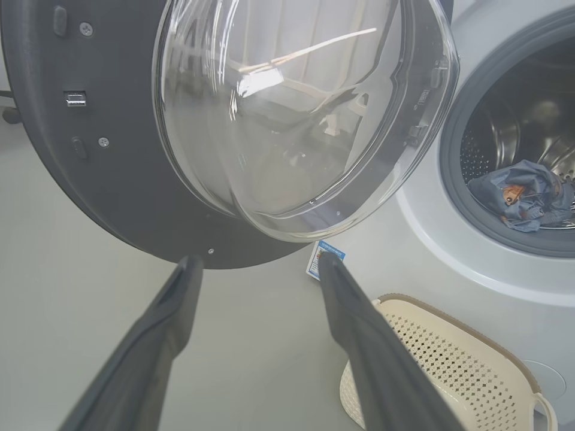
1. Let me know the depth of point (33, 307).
50.6 centimetres
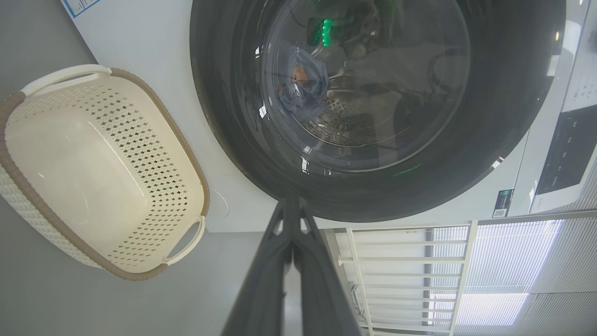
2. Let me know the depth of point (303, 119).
43.7 centimetres
